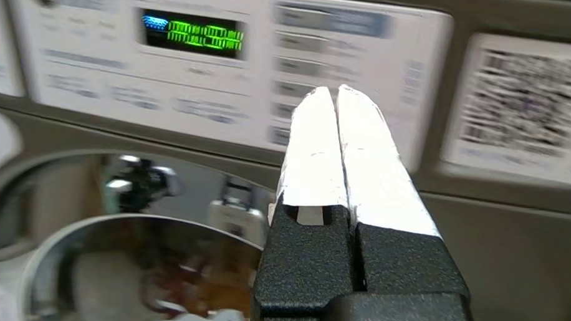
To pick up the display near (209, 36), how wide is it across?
23 mm
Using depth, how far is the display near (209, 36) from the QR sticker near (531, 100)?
197 mm
